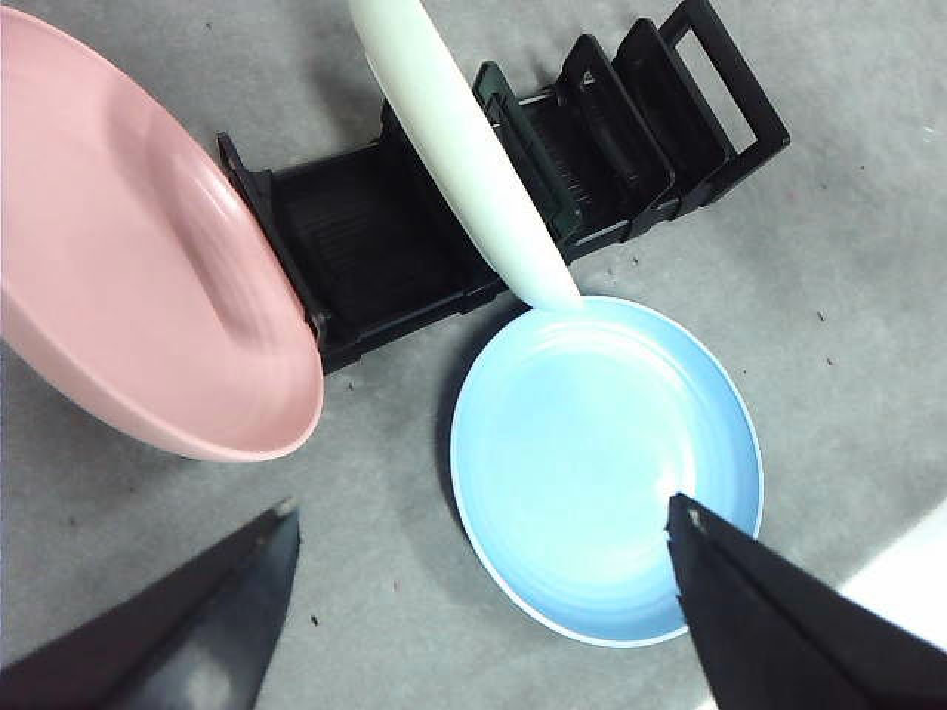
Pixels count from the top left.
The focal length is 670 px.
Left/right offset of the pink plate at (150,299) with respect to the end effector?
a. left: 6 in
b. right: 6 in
a

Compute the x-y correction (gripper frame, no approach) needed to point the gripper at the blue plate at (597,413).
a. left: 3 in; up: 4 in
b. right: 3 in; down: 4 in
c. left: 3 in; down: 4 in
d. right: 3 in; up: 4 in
b

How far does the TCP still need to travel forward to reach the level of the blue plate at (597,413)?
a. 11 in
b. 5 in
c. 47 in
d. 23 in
a

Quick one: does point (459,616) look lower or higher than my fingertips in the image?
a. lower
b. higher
a

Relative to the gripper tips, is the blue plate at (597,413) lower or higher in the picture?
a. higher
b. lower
a

